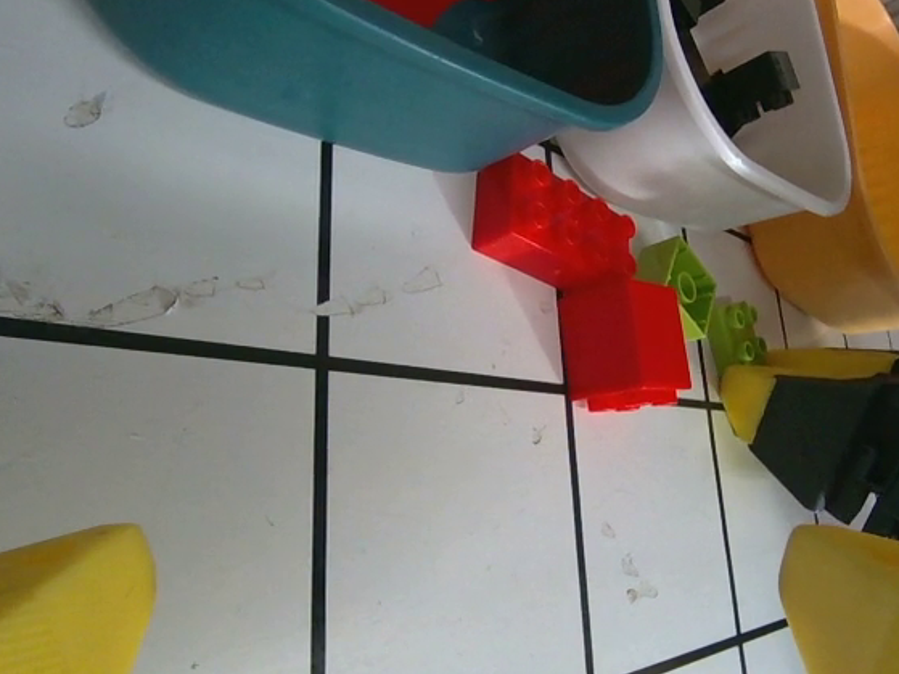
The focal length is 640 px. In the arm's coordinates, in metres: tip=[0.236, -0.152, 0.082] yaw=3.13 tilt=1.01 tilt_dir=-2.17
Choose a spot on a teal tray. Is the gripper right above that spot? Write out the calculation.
Teal tray: at (348, 87)
Spot straight below the gripper: (250, 547)
Error right in the image: about -0.006 m (as if seen from straight overhead; perspective puts the point's pixel right of the landing spot)
Error up in the image: about 0.100 m
Image right, in the arm's axes = (cos(yaw), sin(yaw)) = (cos(3.13), sin(3.13)) = (-1.000, 0.012)
Image up, in the arm's axes = (-sin(yaw), cos(yaw)) = (-0.012, -1.000)
Move = error right * image right + error up * image up = -0.006 * (-1.000, 0.012) + 0.100 * (-0.012, -1.000) = (0.005, -0.100) m
Goal = tip + move = (0.236, -0.152) + (0.005, -0.100) = (0.241, -0.252) m
Length of the move = sqrt(0.005^2 + (-0.100)^2) = 0.100 m
Lined up (within 0.02 m)? 0.100 >= 0.02, so no
